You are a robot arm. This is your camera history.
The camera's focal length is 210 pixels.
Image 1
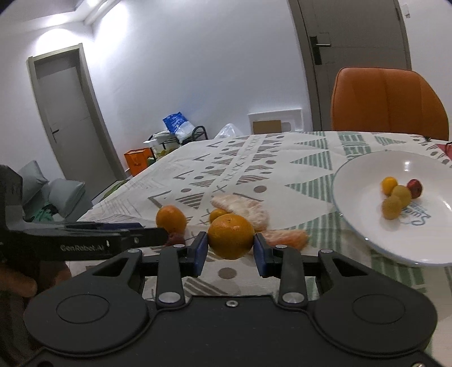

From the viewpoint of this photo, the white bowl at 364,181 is 23.3 cm away.
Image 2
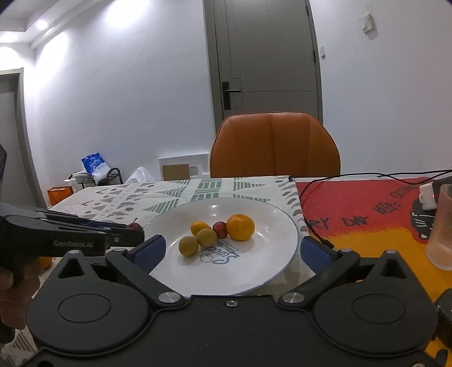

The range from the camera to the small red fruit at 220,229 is 28.6 cm.
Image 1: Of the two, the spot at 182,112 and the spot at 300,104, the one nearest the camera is the spot at 300,104.
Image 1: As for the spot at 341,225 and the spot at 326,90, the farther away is the spot at 326,90.
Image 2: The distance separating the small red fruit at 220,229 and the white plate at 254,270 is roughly 8.2 cm.
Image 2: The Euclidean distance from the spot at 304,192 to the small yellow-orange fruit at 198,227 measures 25.3 cm.
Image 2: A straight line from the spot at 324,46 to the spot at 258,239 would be 156.5 cm long.
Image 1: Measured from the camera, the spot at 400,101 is 51.1 cm away.
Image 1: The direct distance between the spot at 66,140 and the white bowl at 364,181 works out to 277.2 cm.
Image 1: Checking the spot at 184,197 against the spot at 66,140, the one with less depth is the spot at 184,197.
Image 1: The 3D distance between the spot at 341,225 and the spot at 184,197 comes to 23.2 cm.
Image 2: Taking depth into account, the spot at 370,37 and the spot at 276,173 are 80.5 cm apart.
